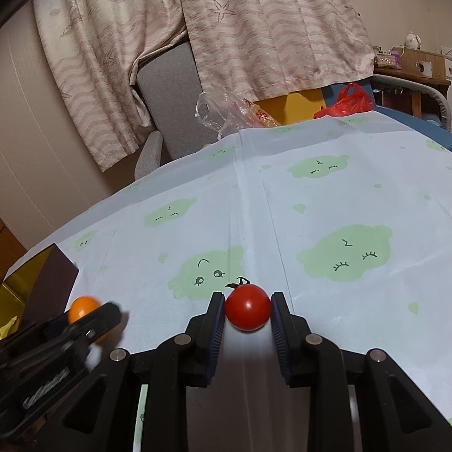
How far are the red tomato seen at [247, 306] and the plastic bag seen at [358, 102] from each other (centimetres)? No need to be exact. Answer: approx. 74 centimetres
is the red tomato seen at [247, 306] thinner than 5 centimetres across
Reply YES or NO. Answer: YES
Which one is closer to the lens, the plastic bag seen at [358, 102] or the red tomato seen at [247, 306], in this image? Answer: the red tomato
